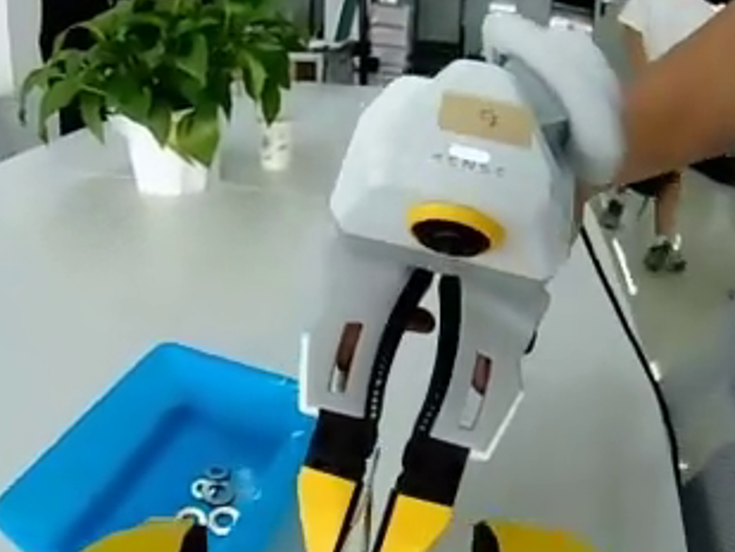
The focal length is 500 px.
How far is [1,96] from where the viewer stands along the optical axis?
2.312 metres

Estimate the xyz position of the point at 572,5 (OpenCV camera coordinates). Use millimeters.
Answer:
(2431, -3167, 4937)

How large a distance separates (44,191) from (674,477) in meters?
0.916

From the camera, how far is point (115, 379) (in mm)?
345

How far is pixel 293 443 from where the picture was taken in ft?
0.823

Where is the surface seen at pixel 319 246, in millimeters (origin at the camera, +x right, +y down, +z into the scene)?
(-53, -34, 564)

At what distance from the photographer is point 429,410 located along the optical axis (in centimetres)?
17.1

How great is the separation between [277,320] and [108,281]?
0.196m

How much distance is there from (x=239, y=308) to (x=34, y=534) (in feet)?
0.908

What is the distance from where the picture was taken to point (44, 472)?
211 millimetres

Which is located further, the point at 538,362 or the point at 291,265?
the point at 291,265

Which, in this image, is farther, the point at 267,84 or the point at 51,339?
the point at 267,84

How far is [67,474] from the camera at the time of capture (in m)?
0.227

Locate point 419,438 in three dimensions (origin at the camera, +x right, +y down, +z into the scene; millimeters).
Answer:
(19, 56, 168)

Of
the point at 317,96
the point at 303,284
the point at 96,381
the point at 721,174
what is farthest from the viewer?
the point at 721,174

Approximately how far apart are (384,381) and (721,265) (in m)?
3.138

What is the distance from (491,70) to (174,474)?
27.5 centimetres

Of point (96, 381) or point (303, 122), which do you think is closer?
point (96, 381)

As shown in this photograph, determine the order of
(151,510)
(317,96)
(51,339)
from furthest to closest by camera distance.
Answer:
(317,96)
(51,339)
(151,510)

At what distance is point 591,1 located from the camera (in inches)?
190.27

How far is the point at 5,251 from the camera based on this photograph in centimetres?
52.3

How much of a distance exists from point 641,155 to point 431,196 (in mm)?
170

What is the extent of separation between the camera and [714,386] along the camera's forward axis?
32.7 cm
